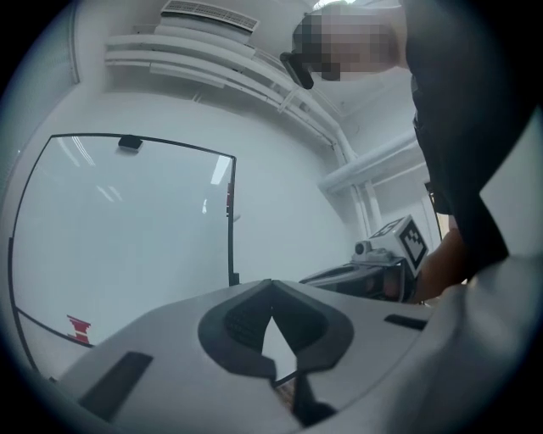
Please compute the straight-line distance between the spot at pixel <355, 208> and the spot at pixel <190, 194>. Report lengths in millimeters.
Around 1762 mm, point to point.

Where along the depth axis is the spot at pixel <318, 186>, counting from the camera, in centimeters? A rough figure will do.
Looks like 164 cm.

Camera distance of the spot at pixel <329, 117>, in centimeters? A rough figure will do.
Looks like 133 cm.

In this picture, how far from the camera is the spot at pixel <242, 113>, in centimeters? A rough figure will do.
122 cm or so.

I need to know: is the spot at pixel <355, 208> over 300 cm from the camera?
no

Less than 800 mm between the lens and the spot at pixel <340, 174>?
no

